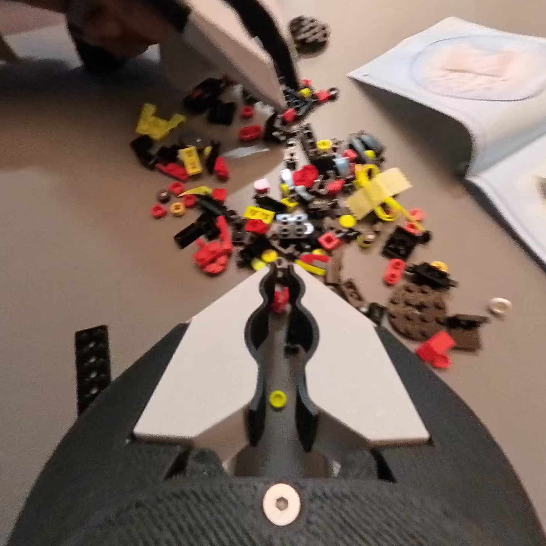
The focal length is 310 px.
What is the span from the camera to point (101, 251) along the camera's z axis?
0.187 metres

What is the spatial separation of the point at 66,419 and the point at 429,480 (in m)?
0.168

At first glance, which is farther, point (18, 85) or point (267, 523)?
point (18, 85)

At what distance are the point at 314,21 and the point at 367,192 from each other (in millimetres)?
159

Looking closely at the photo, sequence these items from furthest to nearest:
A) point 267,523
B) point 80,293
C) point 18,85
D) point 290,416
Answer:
point 18,85
point 80,293
point 290,416
point 267,523

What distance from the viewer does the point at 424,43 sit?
23.1cm

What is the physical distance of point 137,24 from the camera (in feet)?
0.550

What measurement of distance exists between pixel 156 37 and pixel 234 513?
0.212 metres

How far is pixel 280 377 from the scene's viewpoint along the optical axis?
154 millimetres

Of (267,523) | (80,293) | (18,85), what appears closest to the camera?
(267,523)

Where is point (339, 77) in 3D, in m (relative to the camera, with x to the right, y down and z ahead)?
(0.049, -0.140, 0.231)

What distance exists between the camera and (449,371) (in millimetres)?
150

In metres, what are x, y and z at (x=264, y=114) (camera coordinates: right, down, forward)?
(-0.005, -0.108, 0.221)

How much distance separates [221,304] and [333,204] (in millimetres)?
112

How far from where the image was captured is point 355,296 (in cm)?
16.5

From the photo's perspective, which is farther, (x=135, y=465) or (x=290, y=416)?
(x=290, y=416)

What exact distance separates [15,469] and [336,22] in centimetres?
35.4

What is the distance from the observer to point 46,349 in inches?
6.52

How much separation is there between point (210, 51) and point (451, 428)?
0.631 ft

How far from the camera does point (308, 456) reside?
0.139 m

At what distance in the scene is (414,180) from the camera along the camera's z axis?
19.5cm

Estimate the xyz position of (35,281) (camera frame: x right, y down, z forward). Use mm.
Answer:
(-136, 6, 181)
